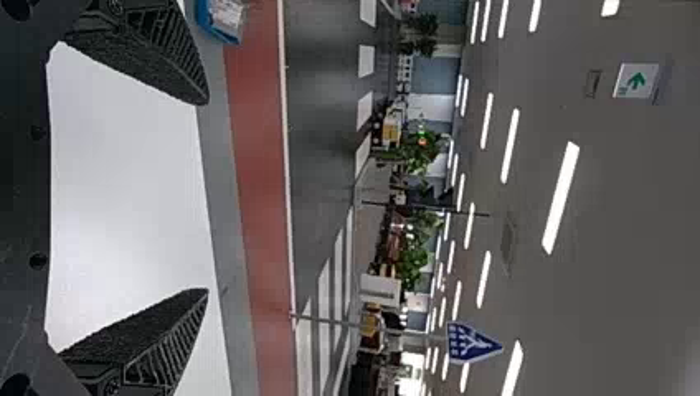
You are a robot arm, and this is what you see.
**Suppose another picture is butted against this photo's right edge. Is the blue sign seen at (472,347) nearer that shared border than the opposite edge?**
yes

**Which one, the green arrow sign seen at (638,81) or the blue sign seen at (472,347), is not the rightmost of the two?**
the blue sign

